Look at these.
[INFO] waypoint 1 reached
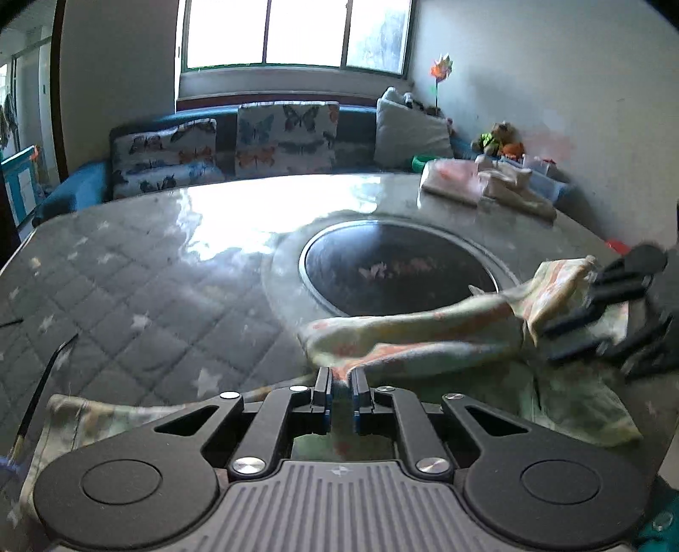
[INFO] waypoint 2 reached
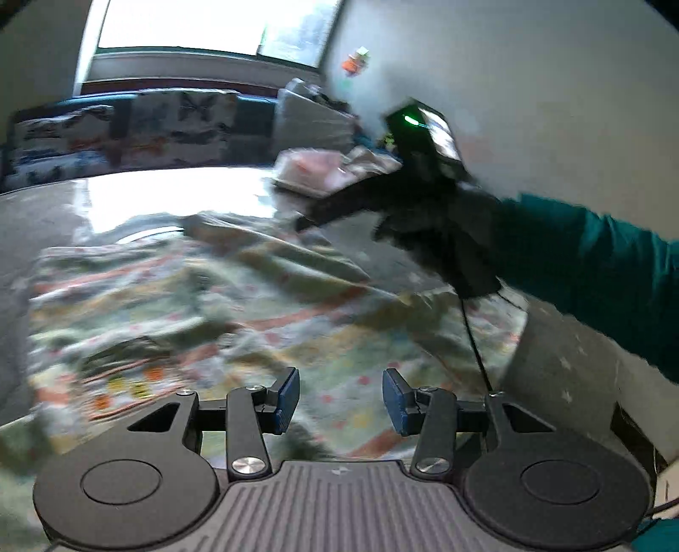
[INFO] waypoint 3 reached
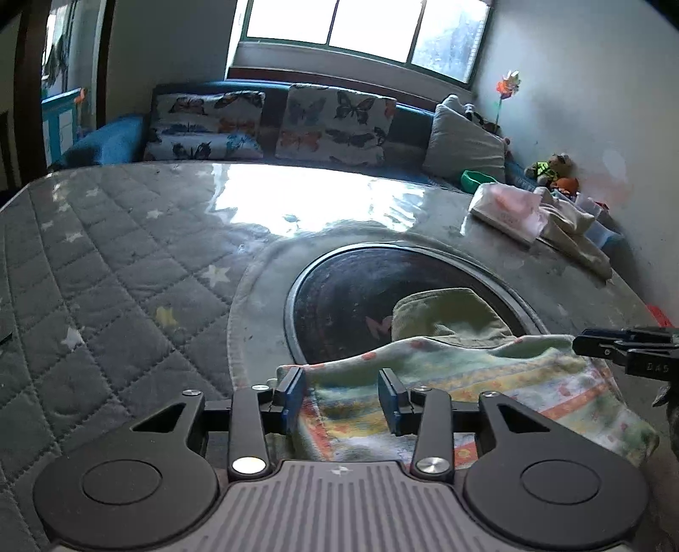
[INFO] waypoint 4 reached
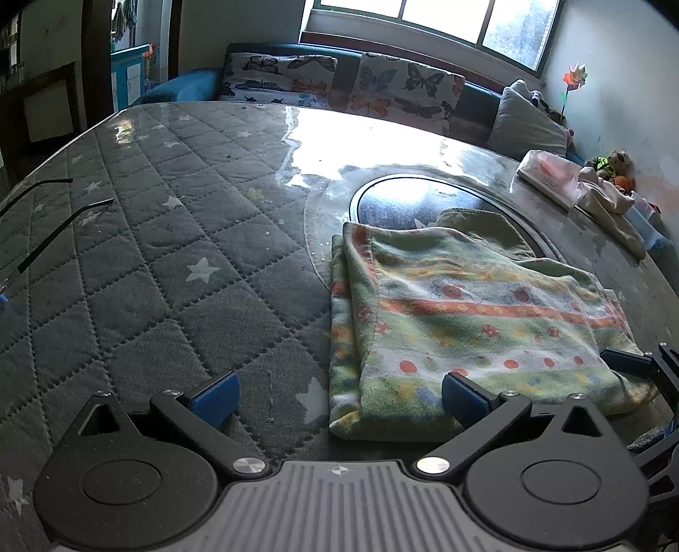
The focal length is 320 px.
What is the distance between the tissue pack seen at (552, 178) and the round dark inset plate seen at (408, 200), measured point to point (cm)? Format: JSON {"estimate_cm": 33.3}
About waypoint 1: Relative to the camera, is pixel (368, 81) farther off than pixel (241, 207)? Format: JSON {"estimate": true}
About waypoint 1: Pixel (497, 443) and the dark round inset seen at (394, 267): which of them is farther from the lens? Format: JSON {"estimate": "dark round inset seen at (394, 267)"}
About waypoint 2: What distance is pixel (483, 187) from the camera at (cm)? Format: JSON {"estimate_cm": 162.7}
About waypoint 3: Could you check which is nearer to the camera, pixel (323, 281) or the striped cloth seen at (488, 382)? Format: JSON {"estimate": "striped cloth seen at (488, 382)"}
